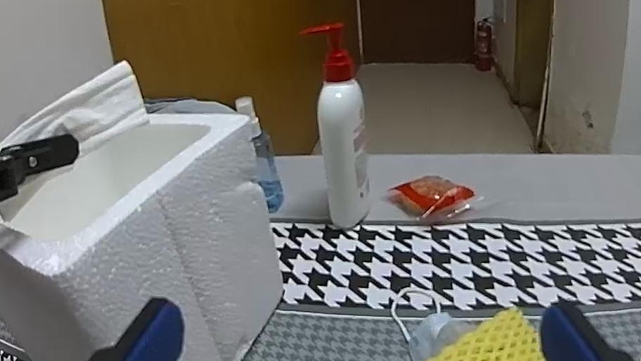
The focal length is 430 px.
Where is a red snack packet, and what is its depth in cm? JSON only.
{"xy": [434, 195], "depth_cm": 44.2}
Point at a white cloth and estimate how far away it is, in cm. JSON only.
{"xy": [93, 115], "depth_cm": 22.7}
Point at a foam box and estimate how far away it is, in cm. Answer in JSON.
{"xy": [164, 233], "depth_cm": 20.9}
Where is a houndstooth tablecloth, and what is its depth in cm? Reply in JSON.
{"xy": [500, 255], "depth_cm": 38.5}
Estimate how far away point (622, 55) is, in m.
1.154
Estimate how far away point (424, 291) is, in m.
0.353
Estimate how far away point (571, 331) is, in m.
0.091
